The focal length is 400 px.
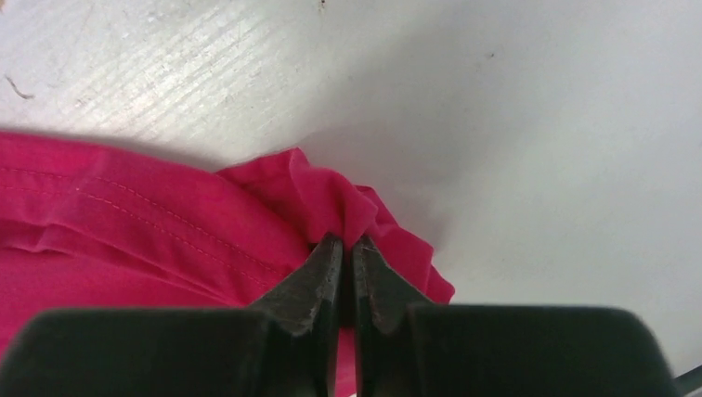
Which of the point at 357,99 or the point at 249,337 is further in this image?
the point at 357,99

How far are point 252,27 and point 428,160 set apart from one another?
0.278 ft

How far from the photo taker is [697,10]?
15.7cm

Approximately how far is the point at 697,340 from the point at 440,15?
0.777 ft

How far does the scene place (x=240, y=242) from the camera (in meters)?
0.16

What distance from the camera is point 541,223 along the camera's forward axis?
0.18 meters

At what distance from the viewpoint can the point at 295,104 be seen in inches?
6.01

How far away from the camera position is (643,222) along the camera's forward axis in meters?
0.19

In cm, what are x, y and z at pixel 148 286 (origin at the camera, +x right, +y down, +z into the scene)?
(-8.4, 3.6, 16.7)

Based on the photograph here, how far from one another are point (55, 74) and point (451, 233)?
0.17 meters

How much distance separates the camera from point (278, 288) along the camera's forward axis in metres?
0.09

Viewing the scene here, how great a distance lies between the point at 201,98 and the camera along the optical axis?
148mm

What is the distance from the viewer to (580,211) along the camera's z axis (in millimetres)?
186

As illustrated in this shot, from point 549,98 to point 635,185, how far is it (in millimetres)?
65

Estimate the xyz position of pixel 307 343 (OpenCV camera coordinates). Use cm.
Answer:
(-0.6, 2.2, 6.1)

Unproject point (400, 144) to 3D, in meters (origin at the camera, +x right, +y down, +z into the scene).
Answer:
(0.020, -0.022, 0.163)

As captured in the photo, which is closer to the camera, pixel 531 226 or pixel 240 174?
pixel 240 174

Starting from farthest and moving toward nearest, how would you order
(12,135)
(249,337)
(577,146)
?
(577,146) → (12,135) → (249,337)

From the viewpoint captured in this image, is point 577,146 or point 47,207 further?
point 577,146

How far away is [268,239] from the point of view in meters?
0.16

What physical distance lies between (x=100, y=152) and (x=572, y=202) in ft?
0.65

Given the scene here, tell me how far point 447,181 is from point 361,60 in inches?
2.44

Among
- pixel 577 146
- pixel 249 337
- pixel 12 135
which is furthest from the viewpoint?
pixel 577 146
